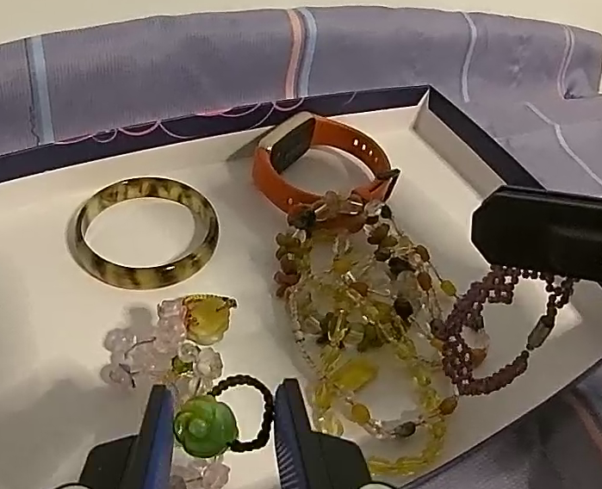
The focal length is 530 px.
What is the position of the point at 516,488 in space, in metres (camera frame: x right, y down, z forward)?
(0.084, 0.089, 0.173)

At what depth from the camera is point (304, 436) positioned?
0.097m

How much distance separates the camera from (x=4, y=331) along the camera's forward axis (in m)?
0.176

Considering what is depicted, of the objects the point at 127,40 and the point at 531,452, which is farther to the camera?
the point at 127,40

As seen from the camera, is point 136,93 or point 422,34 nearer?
point 136,93

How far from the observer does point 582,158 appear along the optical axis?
0.353 meters

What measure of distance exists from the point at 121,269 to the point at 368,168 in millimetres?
148

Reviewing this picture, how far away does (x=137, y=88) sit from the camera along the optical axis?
296mm

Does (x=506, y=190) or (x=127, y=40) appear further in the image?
(x=127, y=40)

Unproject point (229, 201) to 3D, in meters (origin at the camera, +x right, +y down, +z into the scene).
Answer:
(-0.033, -0.020, 0.246)

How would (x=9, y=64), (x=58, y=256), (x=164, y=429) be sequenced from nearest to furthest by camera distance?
(x=164, y=429) → (x=58, y=256) → (x=9, y=64)

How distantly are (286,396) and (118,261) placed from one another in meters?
0.123

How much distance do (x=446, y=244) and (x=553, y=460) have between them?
0.116 meters

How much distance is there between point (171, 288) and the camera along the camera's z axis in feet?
0.675

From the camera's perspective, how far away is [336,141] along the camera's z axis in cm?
28.2

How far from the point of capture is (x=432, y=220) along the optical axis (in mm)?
266

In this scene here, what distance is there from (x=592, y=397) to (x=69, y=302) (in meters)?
0.231

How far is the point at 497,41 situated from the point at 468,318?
1.203 feet

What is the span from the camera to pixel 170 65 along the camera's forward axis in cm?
30.0

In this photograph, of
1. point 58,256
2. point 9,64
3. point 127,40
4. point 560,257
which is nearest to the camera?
point 560,257

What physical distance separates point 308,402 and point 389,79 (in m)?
0.285

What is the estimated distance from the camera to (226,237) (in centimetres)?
23.1

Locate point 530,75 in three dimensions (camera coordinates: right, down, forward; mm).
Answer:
(234, -168, 476)
